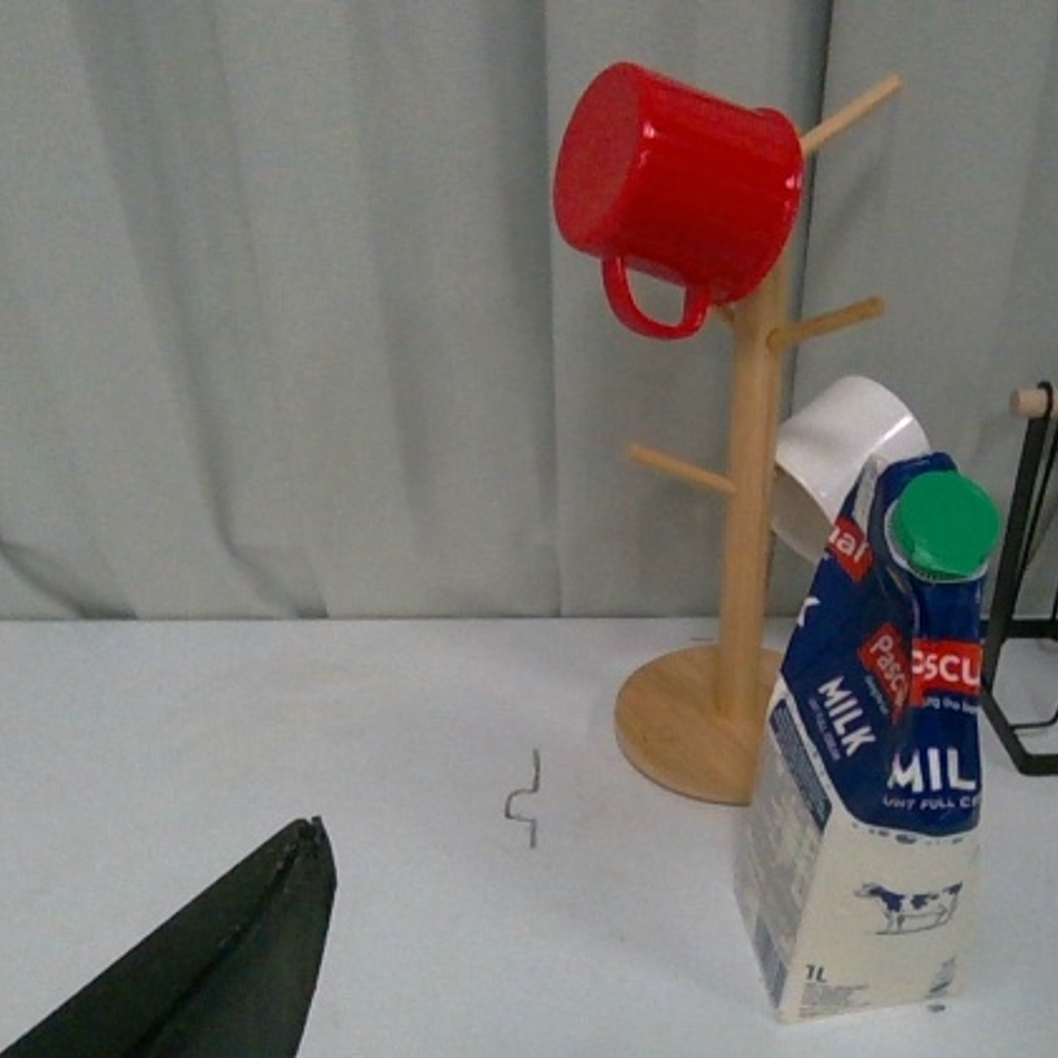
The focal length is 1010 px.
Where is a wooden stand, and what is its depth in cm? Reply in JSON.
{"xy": [692, 709], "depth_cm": 51.6}
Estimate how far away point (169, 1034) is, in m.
0.071
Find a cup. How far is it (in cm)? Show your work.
Position in the image: (674, 177)
Edges: (630, 325), (706, 94)
Apparent size = √((706 - 630)² + (325 - 94)²) = 243 px
True size ≈ 8.2 cm
Distance from the camera = focal length × true size / apparent size = 1010 × 8.2 / 243 = 34.1 cm
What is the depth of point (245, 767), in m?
0.501
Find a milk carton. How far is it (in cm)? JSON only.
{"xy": [860, 843], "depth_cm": 31.0}
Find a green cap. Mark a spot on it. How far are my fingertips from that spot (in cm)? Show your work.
Where the fingertips would meet: pixel (720, 830), depth ≈ 10.2 cm
Green cap: pixel (943, 526), depth ≈ 27.7 cm
Forward = object depth - fingertip depth = 27.7 - 10.2 = 17.5 cm
Right of the fingertips ≈ 7.7 cm
Down from the fingertips ≈ -4.7 cm
Straight-line distance = √(forward² + right² + down²) = √(17.5² + 7.7² + (-4.7)²) = 19.7 cm
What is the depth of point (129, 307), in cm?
48.4
